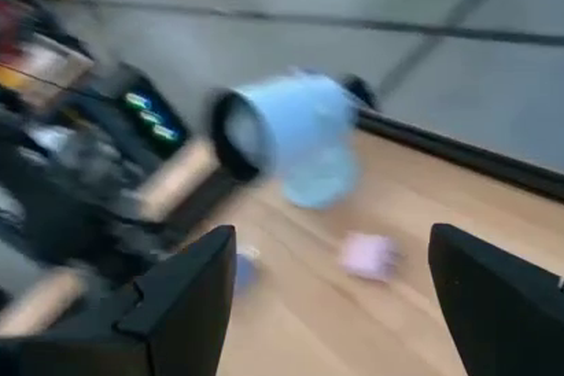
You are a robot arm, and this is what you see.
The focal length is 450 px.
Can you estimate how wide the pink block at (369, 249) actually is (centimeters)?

5.4 centimeters

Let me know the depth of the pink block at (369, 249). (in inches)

17.6 inches

